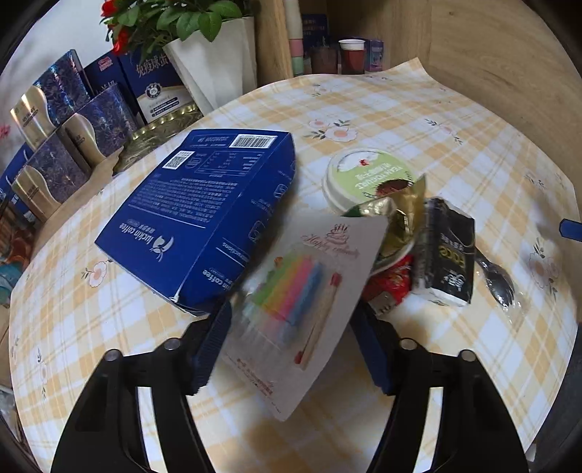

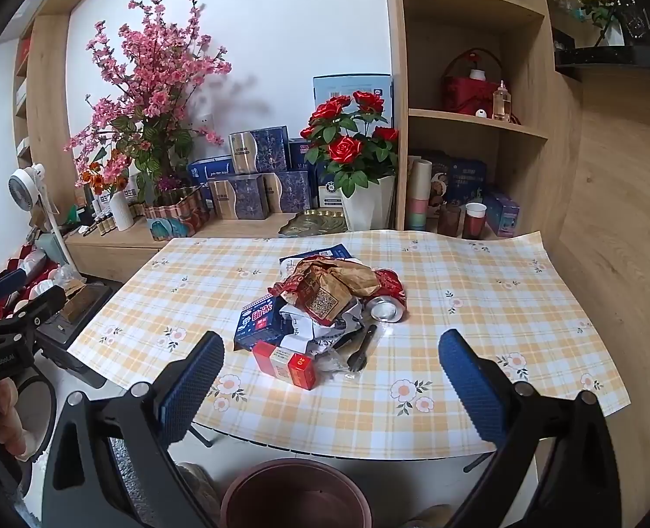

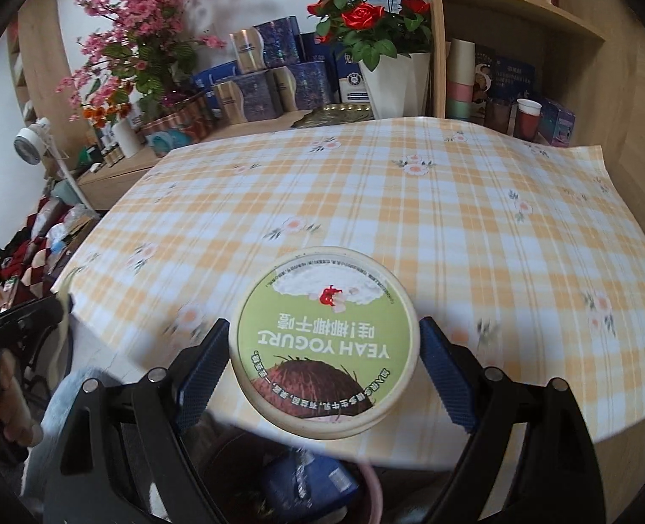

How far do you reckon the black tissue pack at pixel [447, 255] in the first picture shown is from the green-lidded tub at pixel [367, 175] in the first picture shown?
8.7 centimeters

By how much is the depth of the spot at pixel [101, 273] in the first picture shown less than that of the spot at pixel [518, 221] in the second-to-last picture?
53.1 centimeters

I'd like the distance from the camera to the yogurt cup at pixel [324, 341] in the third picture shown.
10.0 centimeters

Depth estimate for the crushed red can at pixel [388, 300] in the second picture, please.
43.9 centimeters

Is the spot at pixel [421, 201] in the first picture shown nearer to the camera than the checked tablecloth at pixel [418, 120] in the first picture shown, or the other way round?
the spot at pixel [421, 201] in the first picture shown

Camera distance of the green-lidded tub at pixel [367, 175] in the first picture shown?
16.4 centimeters

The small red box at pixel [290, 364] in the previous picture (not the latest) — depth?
34.2 centimeters

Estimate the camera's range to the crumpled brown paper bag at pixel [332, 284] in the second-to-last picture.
39.9 centimeters

